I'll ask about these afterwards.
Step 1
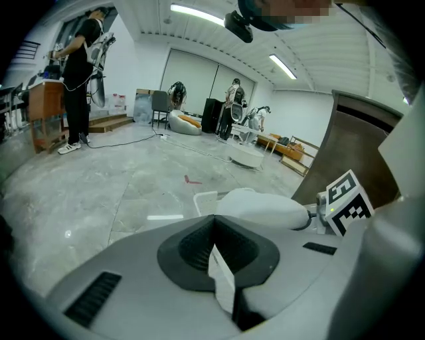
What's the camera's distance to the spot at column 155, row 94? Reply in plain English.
It's about 2.09 m away.
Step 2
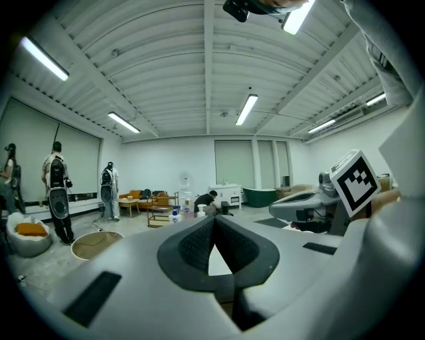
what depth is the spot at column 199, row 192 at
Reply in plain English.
It's roughly 3.60 m from the lens.
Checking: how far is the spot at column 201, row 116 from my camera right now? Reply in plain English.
Estimated at 2.82 m.
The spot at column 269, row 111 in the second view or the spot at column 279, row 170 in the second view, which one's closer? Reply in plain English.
The spot at column 269, row 111 in the second view, by the look of it.
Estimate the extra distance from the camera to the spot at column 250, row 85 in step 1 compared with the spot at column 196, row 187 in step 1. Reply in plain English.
Approximately 2.64 m.
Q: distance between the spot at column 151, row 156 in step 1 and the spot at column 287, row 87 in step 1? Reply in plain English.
That's roughly 5.55 m.
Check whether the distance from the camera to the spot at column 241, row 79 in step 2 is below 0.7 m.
No.
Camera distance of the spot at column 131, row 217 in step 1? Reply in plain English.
Maybe 0.34 m.
